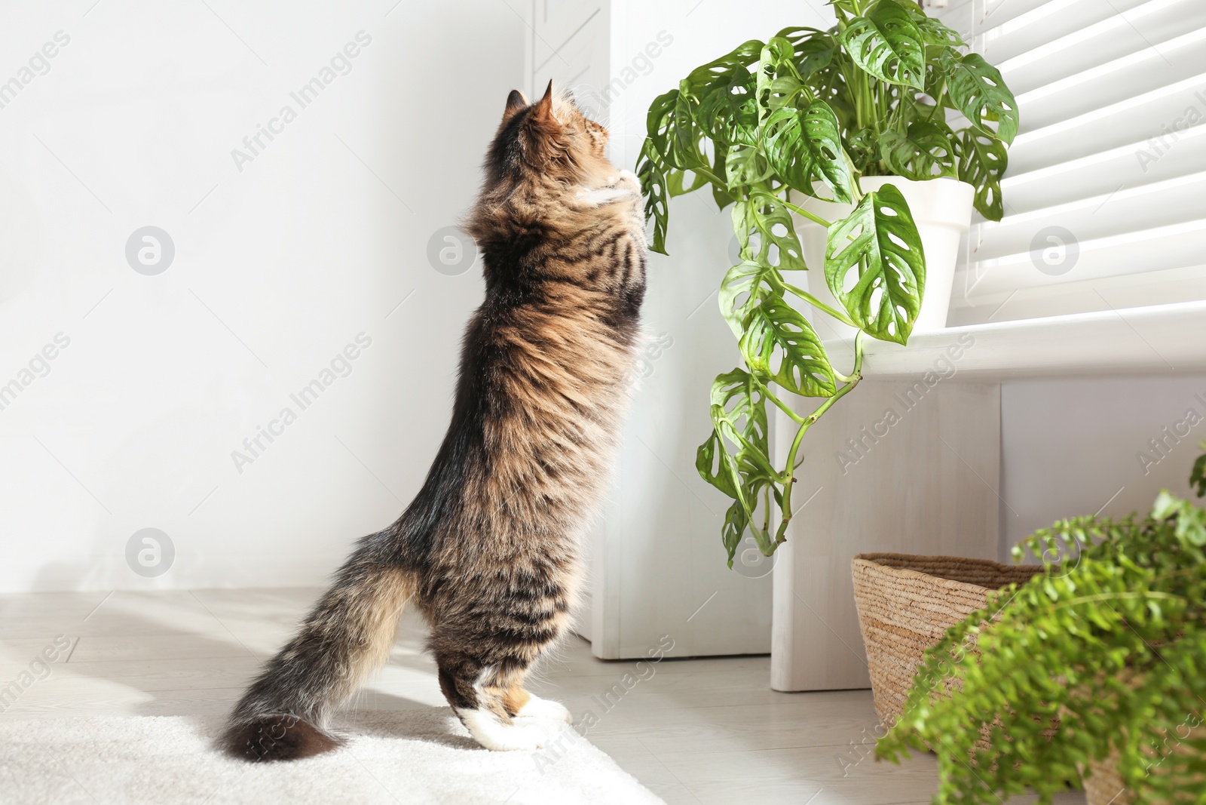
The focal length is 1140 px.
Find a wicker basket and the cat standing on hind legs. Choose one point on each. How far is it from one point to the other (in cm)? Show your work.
Wicker basket: pixel (916, 612), depth ≈ 105.4 cm
Cat standing on hind legs: pixel (494, 455), depth ≈ 107.5 cm
Gap across the image ≈ 41.9 cm
Depth gap = 107.5 − 105.4 = 2.1 cm
Total distance = √(gap across the image² + depth gap²) = √(41.9² + 2.1²) = 42.0 cm
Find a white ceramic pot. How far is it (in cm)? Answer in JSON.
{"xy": [932, 225], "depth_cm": 113.4}
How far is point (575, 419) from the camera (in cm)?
110.9
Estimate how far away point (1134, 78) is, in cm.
114.4
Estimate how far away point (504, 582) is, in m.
1.05
